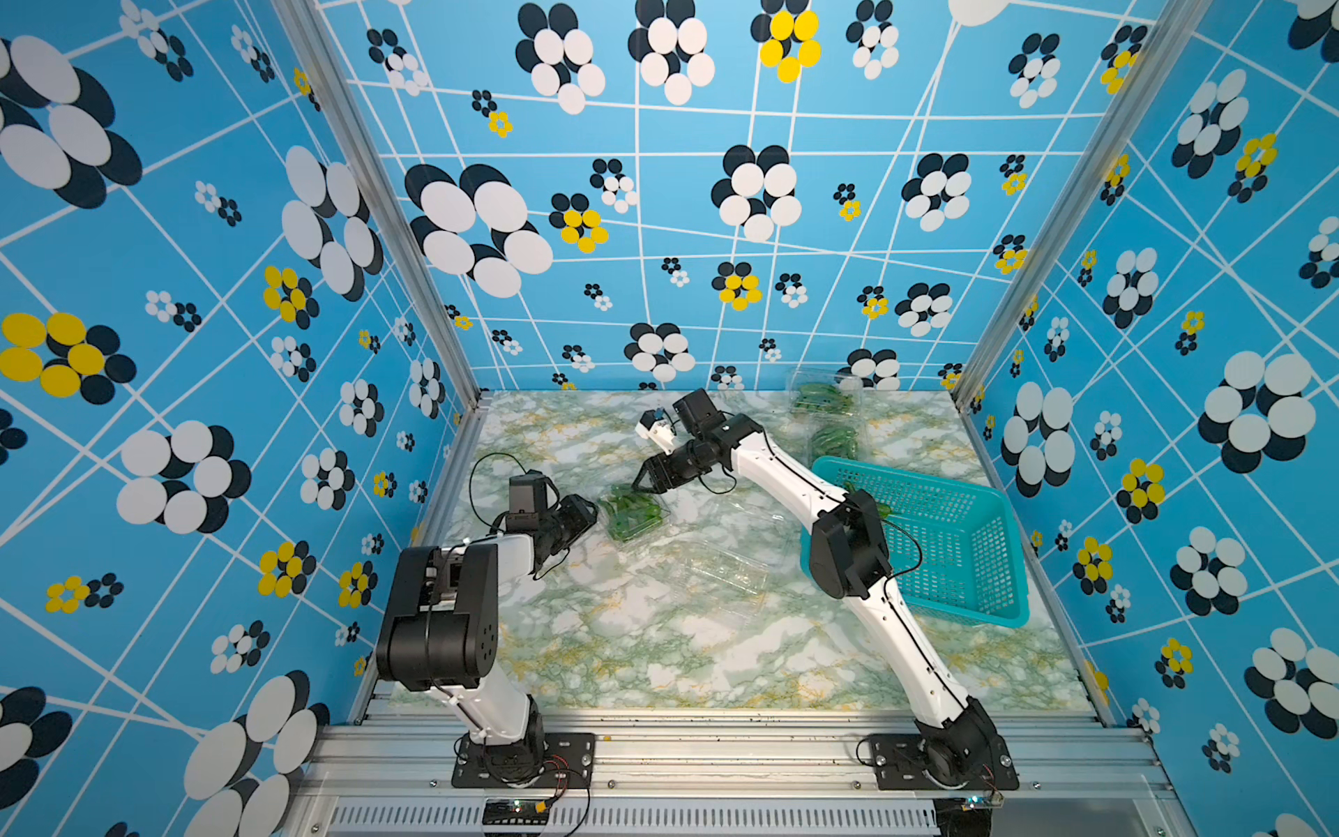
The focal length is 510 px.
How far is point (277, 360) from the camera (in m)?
0.689
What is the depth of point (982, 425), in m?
1.186
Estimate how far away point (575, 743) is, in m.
0.765
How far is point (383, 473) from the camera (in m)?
0.932
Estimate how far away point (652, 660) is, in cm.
84.7
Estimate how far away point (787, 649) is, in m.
0.858
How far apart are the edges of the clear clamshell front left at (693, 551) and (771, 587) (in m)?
0.158
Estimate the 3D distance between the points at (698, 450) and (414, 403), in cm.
60.8
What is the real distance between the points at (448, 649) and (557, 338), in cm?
80.6
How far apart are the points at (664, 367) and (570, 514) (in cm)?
46.6
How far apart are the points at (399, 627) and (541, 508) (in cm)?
33.2
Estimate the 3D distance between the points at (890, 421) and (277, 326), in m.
1.132
